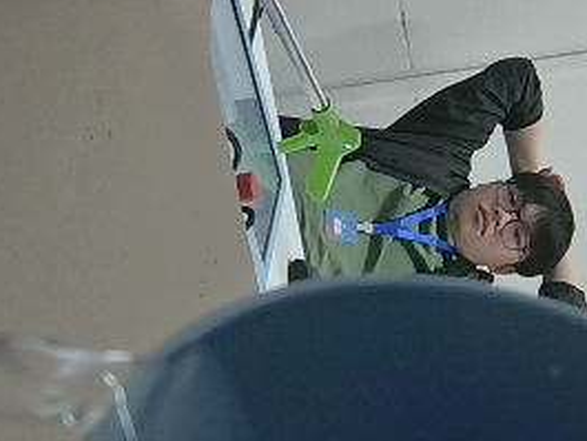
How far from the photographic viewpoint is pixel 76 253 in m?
0.389

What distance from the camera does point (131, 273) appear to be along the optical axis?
1.461 feet

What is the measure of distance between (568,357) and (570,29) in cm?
245.3

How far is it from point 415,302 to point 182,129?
388 mm

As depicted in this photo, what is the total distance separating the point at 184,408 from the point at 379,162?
1716mm

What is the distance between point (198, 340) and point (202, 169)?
418 mm

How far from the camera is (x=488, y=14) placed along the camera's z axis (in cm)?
249.5

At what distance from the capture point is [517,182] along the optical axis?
75.88 inches

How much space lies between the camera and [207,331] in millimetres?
162

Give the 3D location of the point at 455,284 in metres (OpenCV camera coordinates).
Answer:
(0.027, 0.010, 0.169)

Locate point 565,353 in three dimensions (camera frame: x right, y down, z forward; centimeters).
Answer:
(4.4, 2.1, 16.5)

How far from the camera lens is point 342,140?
1.166 m

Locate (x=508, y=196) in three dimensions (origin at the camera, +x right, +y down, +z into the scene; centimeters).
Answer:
(40.1, -4.6, 191.0)

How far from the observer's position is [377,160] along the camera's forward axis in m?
1.864

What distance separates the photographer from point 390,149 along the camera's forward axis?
1.884 metres

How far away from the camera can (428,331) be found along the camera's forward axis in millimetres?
170

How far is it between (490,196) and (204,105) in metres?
1.396
